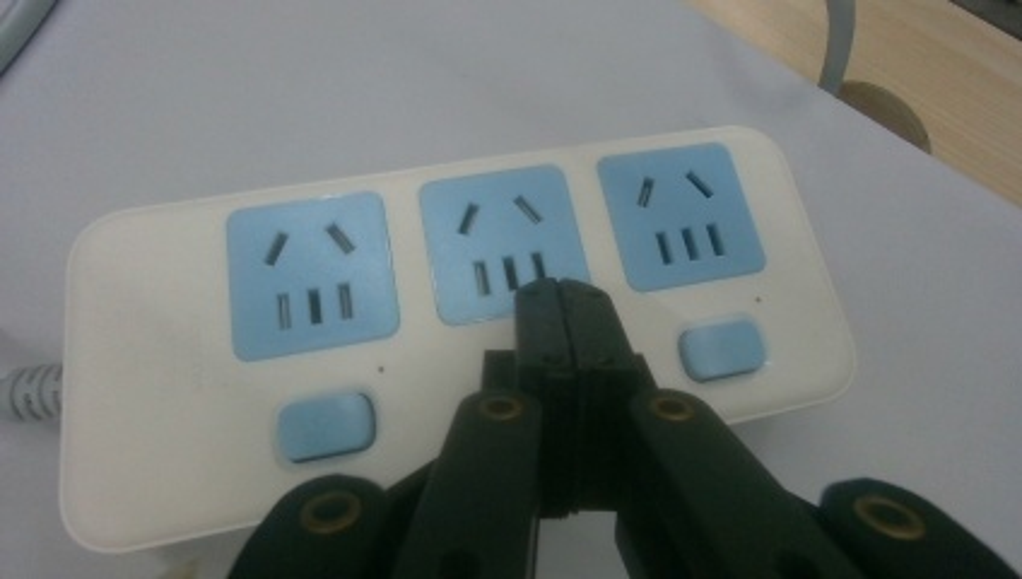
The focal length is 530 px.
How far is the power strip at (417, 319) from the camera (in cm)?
11.3
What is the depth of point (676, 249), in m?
0.119
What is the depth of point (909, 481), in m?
0.139
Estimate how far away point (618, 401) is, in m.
0.077
